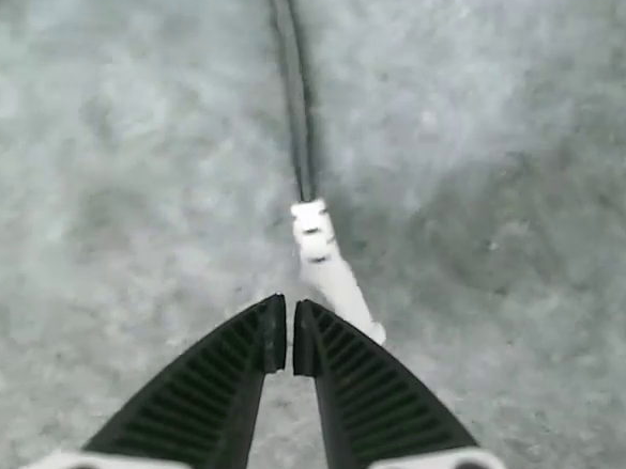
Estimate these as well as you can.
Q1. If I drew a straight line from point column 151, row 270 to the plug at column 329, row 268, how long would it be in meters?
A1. 0.049

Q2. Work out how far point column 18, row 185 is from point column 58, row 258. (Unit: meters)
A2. 0.021

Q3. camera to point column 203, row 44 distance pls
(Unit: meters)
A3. 0.110

